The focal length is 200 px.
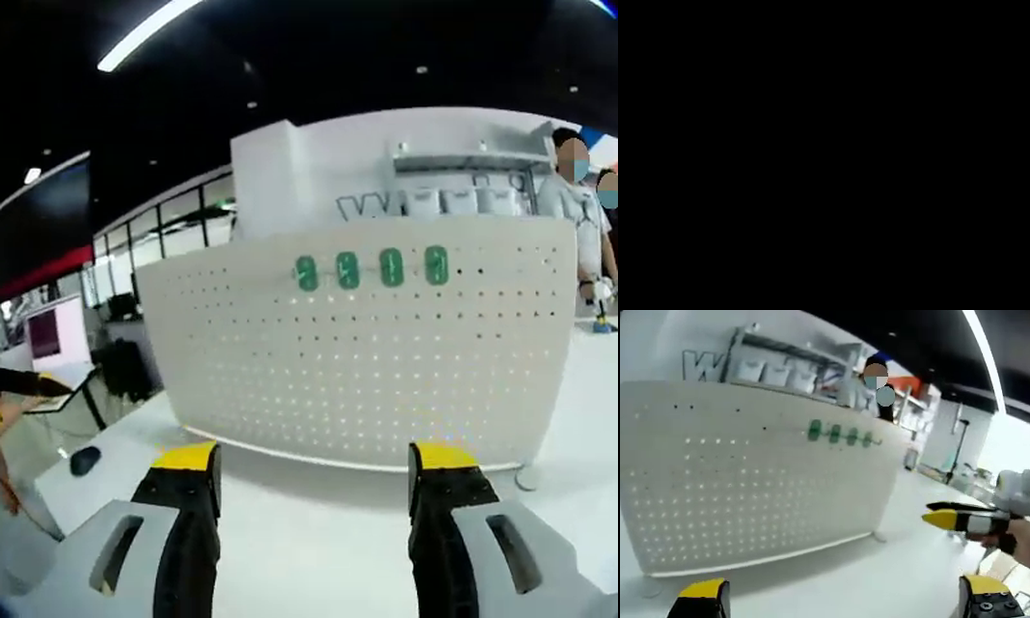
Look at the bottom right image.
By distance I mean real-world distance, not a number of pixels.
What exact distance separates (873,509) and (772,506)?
34.3 centimetres

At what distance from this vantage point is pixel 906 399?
3.465 metres

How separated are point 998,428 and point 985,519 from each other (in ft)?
18.769

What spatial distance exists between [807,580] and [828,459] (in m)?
0.277

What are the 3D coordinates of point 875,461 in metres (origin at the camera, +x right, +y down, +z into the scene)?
(0.134, -0.006, 0.541)

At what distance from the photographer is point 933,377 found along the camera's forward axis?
159.68 inches

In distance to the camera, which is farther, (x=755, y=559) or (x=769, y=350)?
(x=769, y=350)

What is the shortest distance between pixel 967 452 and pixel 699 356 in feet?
19.549

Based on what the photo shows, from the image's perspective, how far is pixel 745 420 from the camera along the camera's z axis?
0.314 metres

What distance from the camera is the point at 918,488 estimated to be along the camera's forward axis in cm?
138.1

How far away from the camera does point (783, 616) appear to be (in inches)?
11.90

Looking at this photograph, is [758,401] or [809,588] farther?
[809,588]

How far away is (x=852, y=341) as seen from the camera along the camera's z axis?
3.073m

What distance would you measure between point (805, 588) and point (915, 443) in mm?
4592

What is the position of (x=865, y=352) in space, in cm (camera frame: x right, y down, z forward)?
(56.1, -166.4, 269.4)

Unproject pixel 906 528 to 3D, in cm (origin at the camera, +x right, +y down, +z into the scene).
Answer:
(33.4, 26.1, 76.1)

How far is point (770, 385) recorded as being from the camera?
211.4 centimetres

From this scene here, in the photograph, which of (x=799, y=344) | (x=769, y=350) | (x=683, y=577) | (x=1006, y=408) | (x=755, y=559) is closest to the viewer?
(x=683, y=577)

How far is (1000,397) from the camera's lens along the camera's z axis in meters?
3.027

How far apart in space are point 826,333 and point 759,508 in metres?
3.221

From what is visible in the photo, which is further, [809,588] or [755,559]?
[755,559]

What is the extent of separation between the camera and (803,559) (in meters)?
0.479

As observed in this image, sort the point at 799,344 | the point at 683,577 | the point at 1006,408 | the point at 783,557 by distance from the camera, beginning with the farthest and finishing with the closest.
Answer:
the point at 1006,408 → the point at 799,344 → the point at 783,557 → the point at 683,577
